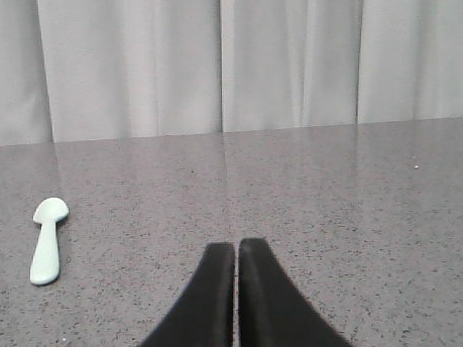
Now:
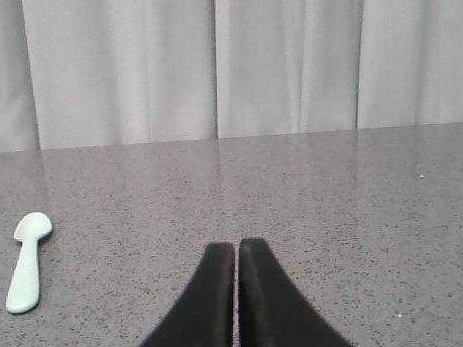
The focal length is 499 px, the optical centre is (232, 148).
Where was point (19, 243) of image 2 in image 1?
[39, 225]
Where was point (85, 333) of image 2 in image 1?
[102, 301]
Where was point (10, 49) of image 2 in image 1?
[25, 47]
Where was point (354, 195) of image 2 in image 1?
[351, 183]
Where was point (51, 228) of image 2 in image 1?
[68, 212]
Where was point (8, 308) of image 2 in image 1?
[31, 280]
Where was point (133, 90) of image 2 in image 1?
[142, 85]
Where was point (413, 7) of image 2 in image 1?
[411, 6]
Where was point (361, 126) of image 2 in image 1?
[361, 121]
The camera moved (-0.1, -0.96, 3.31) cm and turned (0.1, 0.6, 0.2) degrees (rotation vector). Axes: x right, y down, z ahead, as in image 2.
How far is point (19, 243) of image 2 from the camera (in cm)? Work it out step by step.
Match in image 1: (39, 225)
Lens distortion: small
Corrected for the turn = (39, 225) rotated by (-0.1, -0.6, -0.2) degrees = (33, 227)
Shift in y = 227 - 243 = -16 px
Pixels from centre = 227 - 148 = 79 px
Depth = (focal length * move down - pixels from centre * move ahead) / shift = (499 * (-0.96) - 79 * 3.31) / (-16) = (-479.04 - 261.49) / (-16) = -740.53 / (-16) = 46.3 cm
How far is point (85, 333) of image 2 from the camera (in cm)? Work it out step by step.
Match in image 1: (102, 301)
Lens distortion: small
Corrected for the turn = (102, 301) rotated by (-0.1, -0.6, -0.2) degrees = (97, 303)
Shift in y = 303 - 333 = -30 px
Pixels from centre = 303 - 148 = 155 px
Depth = (focal length * move down - pixels from centre * move ahead) / shift = (499 * (-0.96) - 155 * 3.31) / (-30) = (-479.04 - 513.05) / (-30) = -992.09 / (-30) = 33.1 cm
